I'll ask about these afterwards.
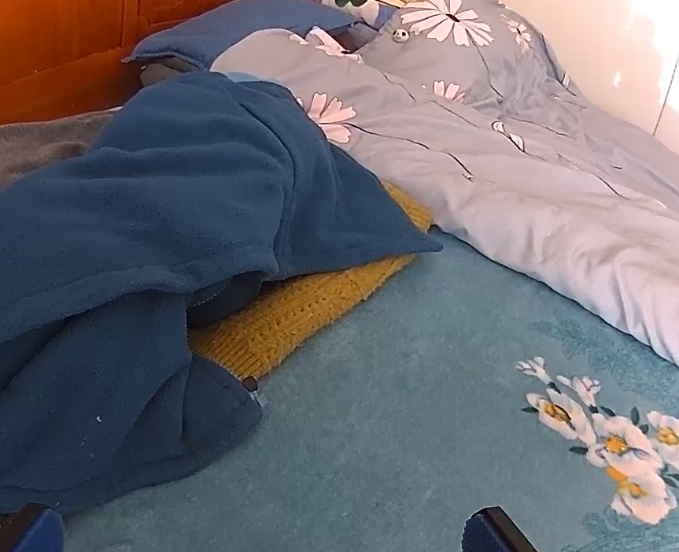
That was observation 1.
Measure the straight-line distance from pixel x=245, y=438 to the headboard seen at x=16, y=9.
26 inches.

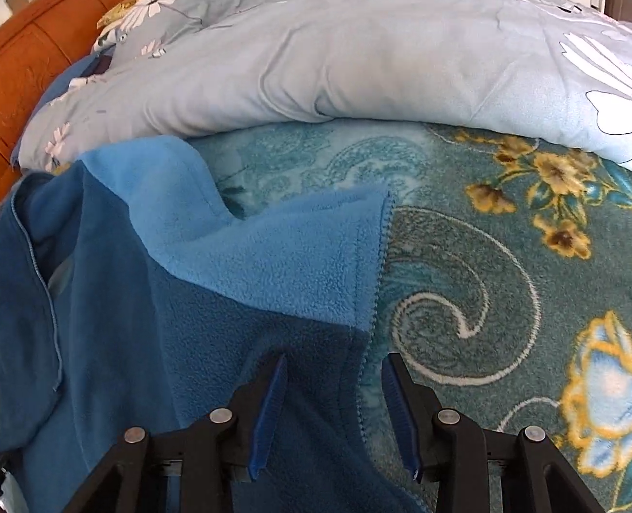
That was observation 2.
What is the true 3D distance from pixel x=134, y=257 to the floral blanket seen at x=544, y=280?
10 inches.

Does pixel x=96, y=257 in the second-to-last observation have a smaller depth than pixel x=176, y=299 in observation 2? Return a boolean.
False

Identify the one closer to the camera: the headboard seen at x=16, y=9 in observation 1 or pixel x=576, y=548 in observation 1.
Pixel x=576, y=548 in observation 1.

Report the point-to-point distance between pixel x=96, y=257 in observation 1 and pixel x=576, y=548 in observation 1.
14 inches.

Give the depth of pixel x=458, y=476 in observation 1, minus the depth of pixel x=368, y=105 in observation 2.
4 inches.

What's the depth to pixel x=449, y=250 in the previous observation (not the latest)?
21 inches.

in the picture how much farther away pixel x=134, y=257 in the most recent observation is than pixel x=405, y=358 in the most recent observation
2 inches.

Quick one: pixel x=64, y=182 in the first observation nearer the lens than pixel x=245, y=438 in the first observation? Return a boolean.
True

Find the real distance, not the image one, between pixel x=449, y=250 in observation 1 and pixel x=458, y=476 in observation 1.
11 inches.

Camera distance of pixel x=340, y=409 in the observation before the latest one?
13 inches.

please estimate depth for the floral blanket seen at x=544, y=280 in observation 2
5 inches.

